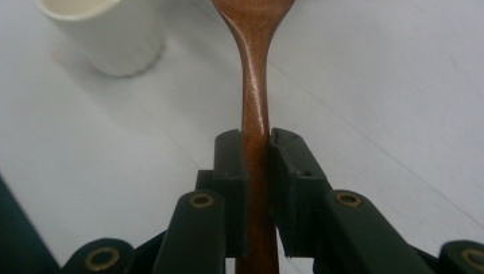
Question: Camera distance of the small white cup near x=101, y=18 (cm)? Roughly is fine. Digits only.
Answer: 17

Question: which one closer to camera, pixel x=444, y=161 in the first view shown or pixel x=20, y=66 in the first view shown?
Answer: pixel x=444, y=161 in the first view shown

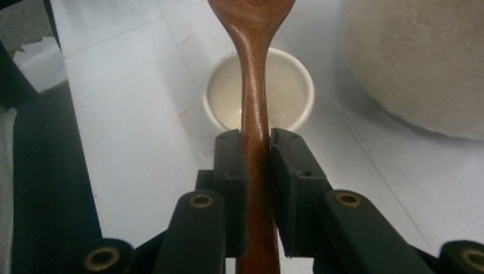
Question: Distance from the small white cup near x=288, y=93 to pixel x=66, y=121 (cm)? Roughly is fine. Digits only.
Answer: 27

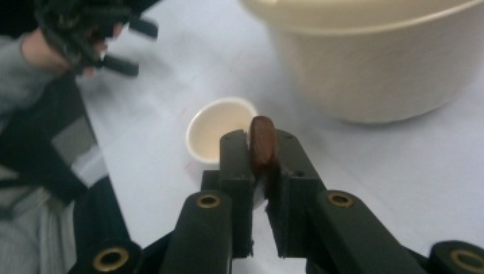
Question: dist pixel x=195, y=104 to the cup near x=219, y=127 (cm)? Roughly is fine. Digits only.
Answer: 11

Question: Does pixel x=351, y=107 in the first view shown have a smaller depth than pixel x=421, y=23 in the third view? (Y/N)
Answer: N

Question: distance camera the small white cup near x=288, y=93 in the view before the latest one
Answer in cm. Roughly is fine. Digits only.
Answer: 19

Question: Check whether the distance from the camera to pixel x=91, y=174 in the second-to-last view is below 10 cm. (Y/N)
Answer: N

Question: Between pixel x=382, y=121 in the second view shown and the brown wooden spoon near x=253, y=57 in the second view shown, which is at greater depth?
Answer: pixel x=382, y=121 in the second view shown

